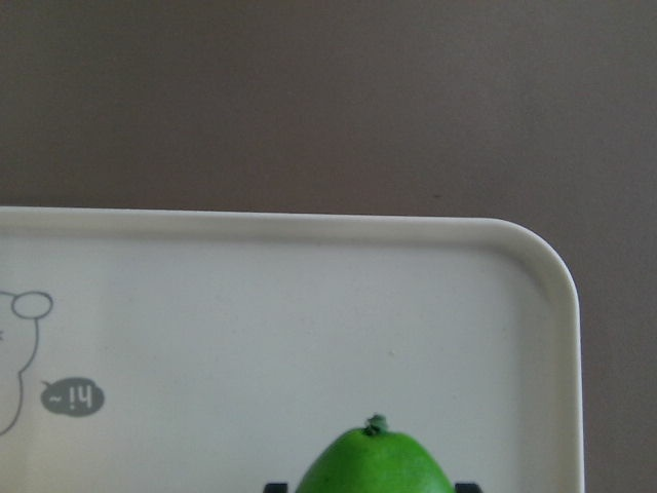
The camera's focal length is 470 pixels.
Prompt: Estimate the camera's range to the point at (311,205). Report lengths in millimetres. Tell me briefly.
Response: The estimated depth of the point at (311,205) from the camera is 210 millimetres.

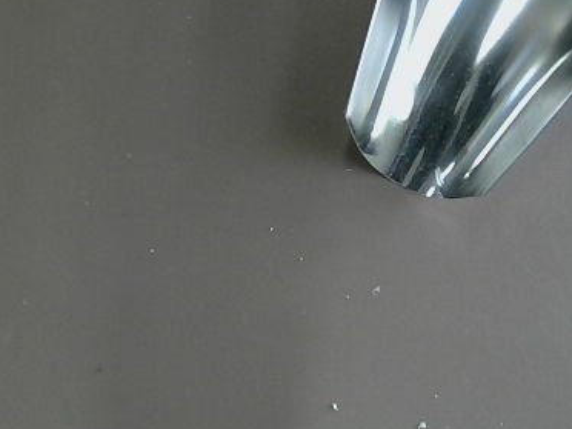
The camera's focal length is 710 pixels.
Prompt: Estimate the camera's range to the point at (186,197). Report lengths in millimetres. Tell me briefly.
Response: The estimated depth of the point at (186,197) from the camera is 330 millimetres.

